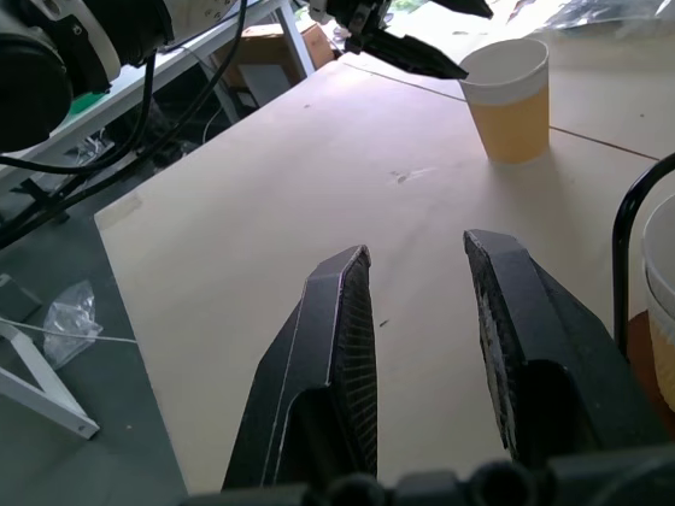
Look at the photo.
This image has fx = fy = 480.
Edge to edge, how wide is the cup @ (506, 83) in centimetres? Number only.
Answer: 7
